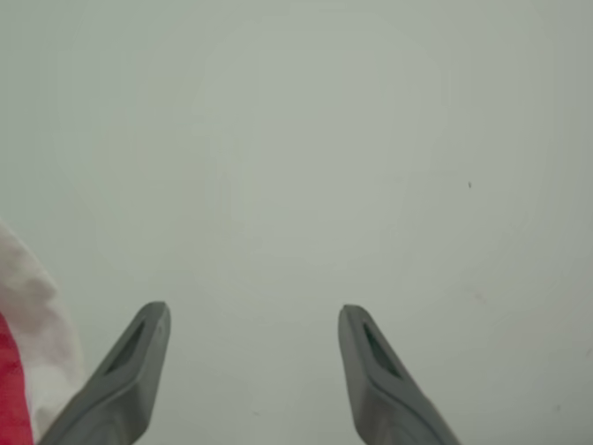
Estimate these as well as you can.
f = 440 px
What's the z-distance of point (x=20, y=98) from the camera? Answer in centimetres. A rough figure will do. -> Around 74 centimetres
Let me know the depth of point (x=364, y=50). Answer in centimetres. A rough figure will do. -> Around 64 centimetres
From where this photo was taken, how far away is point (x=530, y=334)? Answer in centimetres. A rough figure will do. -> Around 65 centimetres
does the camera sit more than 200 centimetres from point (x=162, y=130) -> No
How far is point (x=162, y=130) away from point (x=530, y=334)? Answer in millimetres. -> Around 649 millimetres
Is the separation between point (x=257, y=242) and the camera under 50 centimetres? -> No
